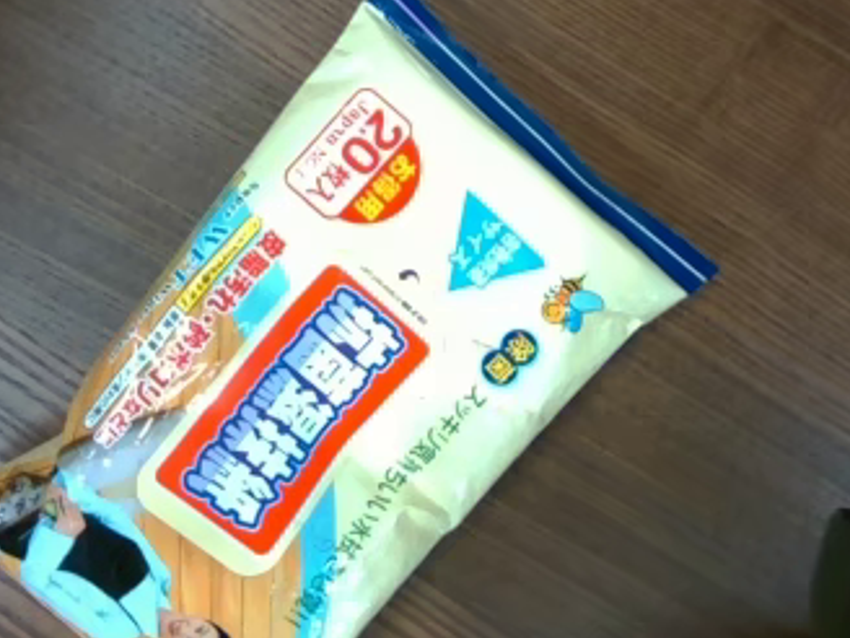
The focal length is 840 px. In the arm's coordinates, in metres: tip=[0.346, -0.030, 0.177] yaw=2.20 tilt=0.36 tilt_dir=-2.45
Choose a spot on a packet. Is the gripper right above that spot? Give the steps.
Packet: pixel (369, 351)
Going straight down, the gripper lands at: (397, 321)
Offset right in the picture ≈ -0.009 m
Offset up in the picture ≈ -0.009 m
Picture right, in the arm's axes = (cos(yaw), sin(yaw)) = (cos(2.20), sin(2.20)) = (-0.589, 0.808)
Picture up, in the arm's axes = (-sin(yaw), cos(yaw)) = (-0.808, -0.589)
Move = offset right × picture right + offset up × picture up = -0.009 × (-0.589, 0.808) + (-0.009) × (-0.808, -0.589) = (0.013, -0.002) m
New position = tip + move = (0.346, -0.030) + (0.013, -0.002) = (0.359, -0.032) m
Distance to move = √(0.013² + (-0.002)²) = 0.013 m
Lined up (within 0.02 m)? 0.013 < 0.02, so yes
